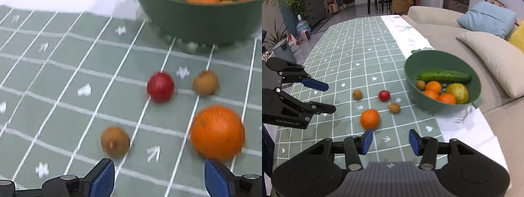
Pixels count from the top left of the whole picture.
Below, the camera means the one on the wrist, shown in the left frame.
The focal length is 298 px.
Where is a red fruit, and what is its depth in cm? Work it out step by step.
Location: (160, 87)
Opposite edges: (160, 71), (160, 103)
Apparent size = 103 − 71 = 32 px
True size ≈ 3.2 cm
Depth = focal length × true size ÷ apparent size = 298 × 3.2 ÷ 32 = 29.8 cm
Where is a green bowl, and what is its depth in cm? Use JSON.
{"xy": [261, 15], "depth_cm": 28.2}
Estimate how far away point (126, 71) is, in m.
0.33
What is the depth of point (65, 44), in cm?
36.4
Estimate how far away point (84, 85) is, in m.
0.32
